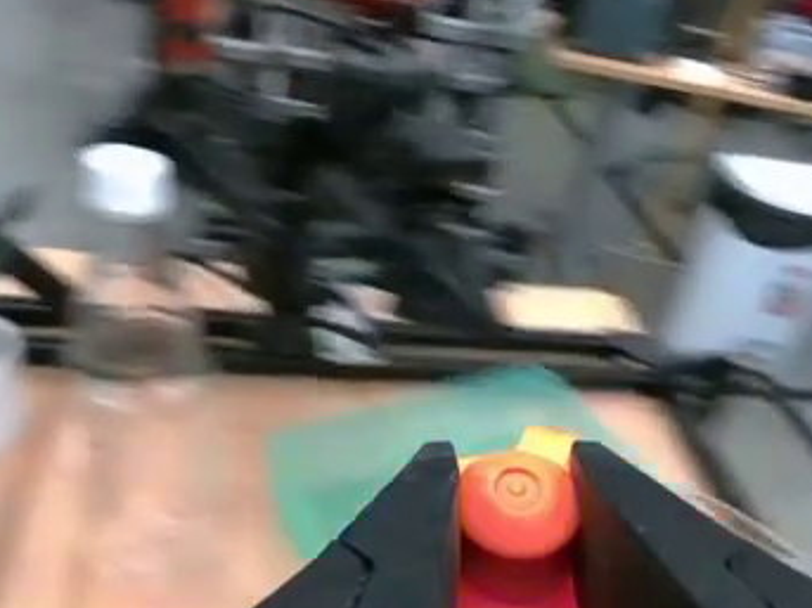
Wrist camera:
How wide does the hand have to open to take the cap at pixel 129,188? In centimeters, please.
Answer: I'd put it at 4.2 cm.
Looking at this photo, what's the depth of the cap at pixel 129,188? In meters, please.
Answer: Maybe 0.346 m.
